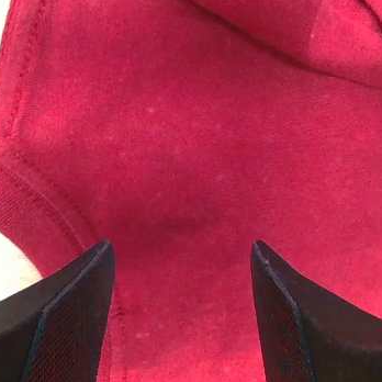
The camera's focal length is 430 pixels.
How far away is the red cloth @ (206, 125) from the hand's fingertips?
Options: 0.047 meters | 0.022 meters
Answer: 0.047 meters
